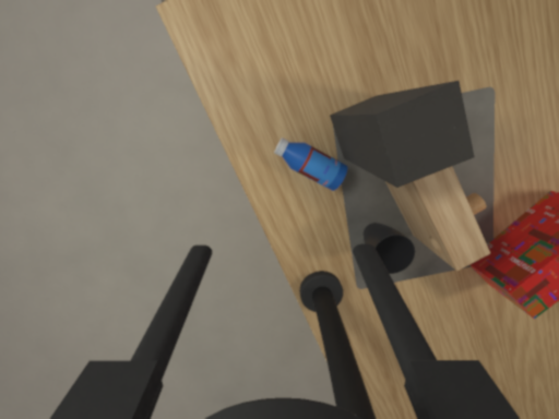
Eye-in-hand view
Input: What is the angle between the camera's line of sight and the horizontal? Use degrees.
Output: ~73 degrees
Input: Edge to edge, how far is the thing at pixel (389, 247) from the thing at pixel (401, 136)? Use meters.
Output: ~0.13 m
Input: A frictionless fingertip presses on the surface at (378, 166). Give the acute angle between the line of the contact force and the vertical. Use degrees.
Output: ~90 degrees
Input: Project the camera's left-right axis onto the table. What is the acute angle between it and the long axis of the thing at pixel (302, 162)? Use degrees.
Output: ~28 degrees
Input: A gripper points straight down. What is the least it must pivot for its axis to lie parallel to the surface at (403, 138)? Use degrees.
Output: ~90 degrees
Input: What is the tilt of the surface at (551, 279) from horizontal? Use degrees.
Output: ~0 degrees
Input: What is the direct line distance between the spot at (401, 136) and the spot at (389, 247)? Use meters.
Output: ~0.32 m
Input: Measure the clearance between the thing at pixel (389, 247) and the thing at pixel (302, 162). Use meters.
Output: ~0.10 m
